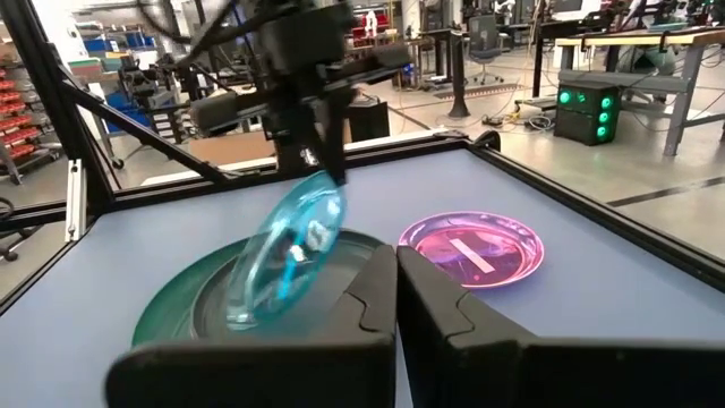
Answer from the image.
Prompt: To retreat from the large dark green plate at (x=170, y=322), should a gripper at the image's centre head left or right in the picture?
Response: Right.

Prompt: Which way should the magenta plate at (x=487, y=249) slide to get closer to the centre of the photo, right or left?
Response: Left.

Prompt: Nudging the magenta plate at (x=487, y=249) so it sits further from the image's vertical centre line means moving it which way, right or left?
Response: Right.

